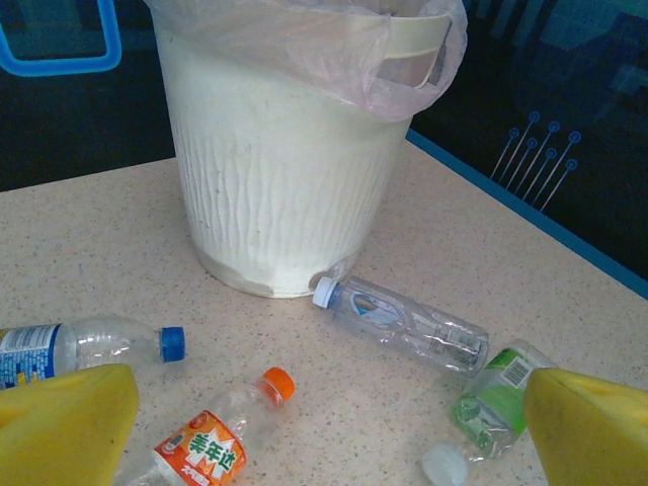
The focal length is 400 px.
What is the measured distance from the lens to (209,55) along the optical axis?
26.8 centimetres

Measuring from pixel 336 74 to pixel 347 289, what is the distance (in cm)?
22.3

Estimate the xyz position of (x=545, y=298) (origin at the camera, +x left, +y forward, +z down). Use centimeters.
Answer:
(-29.3, 51.7, 7.4)

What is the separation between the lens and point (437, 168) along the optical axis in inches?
28.94

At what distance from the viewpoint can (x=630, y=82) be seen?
0.54m

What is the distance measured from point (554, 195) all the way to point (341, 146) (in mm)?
516

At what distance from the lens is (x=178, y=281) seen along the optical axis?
445mm

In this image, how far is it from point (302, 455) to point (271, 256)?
0.18 meters

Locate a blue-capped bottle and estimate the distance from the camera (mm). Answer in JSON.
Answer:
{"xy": [90, 344], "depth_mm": 320}

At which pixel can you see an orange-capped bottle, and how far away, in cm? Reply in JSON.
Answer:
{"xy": [218, 435], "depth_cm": 27.5}

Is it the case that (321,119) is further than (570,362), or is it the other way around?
(570,362)

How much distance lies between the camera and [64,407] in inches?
2.80

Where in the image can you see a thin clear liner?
[405,71]

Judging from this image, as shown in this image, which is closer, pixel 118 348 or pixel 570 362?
pixel 118 348

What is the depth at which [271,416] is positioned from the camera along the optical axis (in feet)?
1.06

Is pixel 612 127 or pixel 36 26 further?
pixel 612 127

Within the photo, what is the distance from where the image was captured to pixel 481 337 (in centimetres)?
38.6

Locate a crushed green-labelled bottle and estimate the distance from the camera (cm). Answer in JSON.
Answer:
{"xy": [492, 406], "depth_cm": 32.3}

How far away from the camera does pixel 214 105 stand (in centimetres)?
29.7

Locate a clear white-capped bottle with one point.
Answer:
(405, 322)

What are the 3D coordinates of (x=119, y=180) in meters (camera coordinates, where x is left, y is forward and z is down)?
(0.294, 0.564, -0.089)

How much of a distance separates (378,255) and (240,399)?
0.930ft
